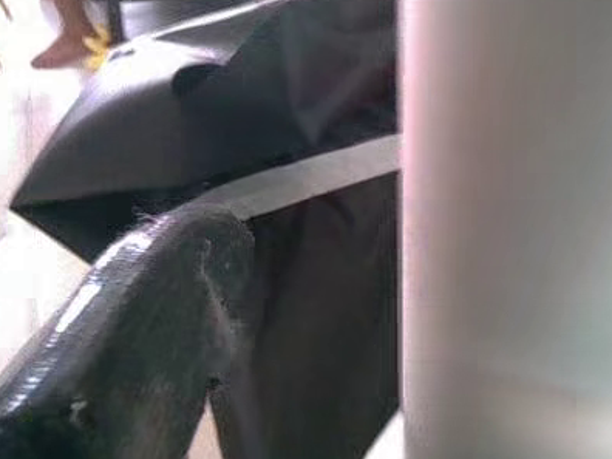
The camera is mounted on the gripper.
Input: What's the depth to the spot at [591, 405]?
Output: 6.3 centimeters
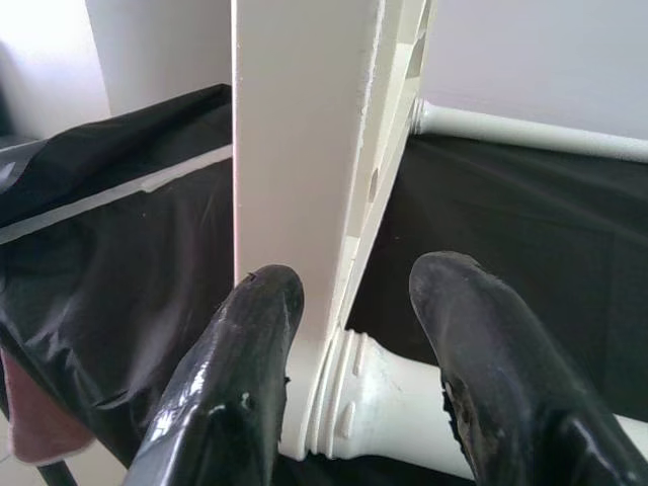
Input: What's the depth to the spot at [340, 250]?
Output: 12.9 centimeters
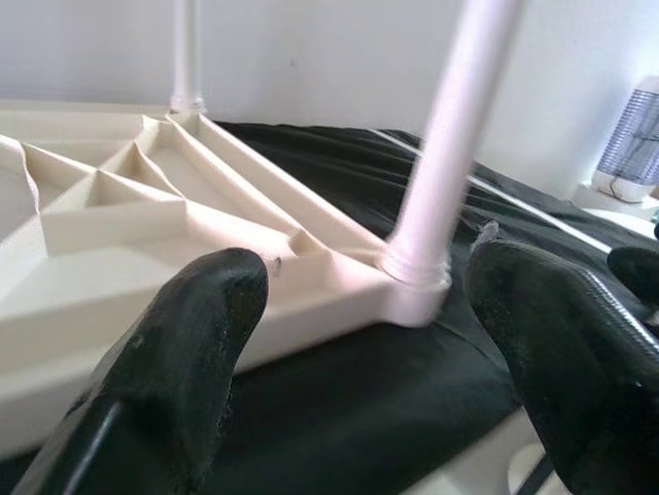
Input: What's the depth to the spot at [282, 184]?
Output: 41.5 centimeters
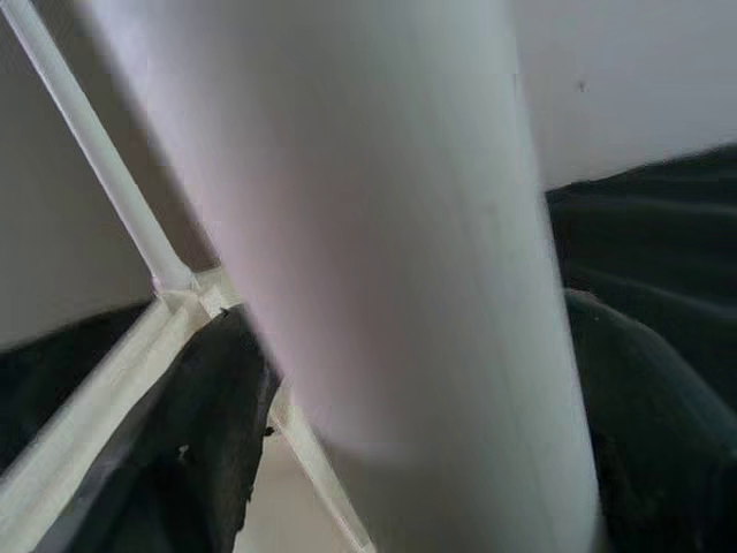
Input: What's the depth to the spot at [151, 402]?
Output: 6.4 centimeters
